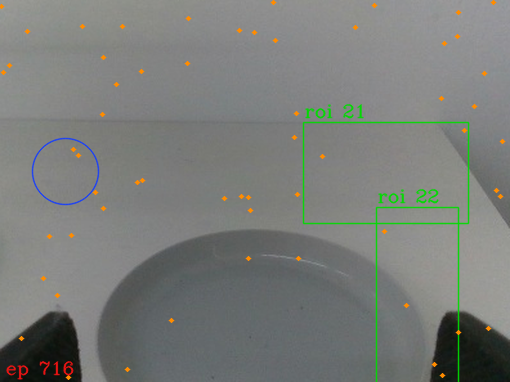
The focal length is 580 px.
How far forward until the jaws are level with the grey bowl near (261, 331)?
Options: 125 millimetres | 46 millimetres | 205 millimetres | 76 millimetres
205 millimetres
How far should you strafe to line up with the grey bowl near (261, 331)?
Right: 15 millimetres
